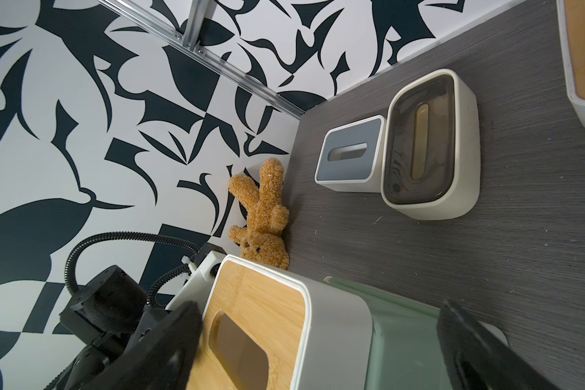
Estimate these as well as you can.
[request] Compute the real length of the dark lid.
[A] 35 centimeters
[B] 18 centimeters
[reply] B
